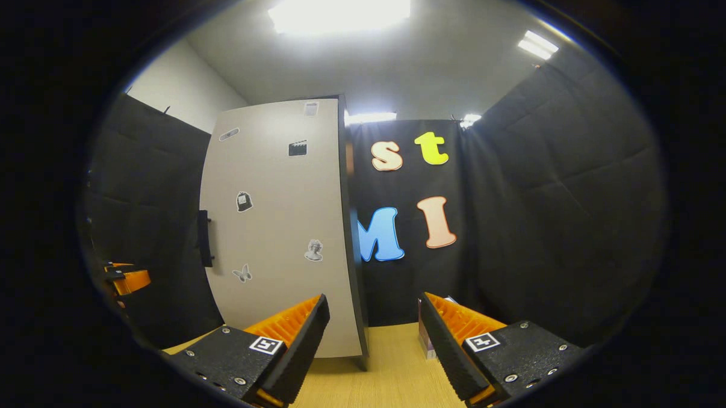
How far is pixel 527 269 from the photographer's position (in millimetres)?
525

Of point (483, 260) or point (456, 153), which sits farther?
point (456, 153)

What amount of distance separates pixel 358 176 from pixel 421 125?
0.602 meters

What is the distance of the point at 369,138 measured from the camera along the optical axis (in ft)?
3.702

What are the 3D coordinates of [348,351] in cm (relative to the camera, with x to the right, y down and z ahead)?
(-4.3, 41.2, 34.0)

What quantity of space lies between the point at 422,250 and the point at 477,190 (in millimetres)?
480

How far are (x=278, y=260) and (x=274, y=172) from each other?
212mm

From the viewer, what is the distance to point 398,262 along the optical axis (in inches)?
35.14

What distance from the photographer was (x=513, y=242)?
25.23 inches

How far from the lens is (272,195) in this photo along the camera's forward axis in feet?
1.227

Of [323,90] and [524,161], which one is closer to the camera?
[524,161]

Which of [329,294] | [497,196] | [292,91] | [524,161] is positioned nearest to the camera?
[329,294]

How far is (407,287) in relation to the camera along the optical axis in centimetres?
85.2

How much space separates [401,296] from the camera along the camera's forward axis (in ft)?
2.762

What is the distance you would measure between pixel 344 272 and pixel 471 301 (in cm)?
84.6

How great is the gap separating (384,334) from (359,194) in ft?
2.575

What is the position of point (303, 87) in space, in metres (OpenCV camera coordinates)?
(-0.682, -1.492, 1.723)

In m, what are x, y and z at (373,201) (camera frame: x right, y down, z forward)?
(0.055, -0.013, 0.994)

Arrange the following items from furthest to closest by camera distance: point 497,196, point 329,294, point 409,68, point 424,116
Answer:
1. point 424,116
2. point 409,68
3. point 497,196
4. point 329,294

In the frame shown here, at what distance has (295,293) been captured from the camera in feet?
1.138

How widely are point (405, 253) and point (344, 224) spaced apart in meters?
0.614

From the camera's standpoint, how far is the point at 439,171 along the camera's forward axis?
102.6cm

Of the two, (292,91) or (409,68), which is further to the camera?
(292,91)
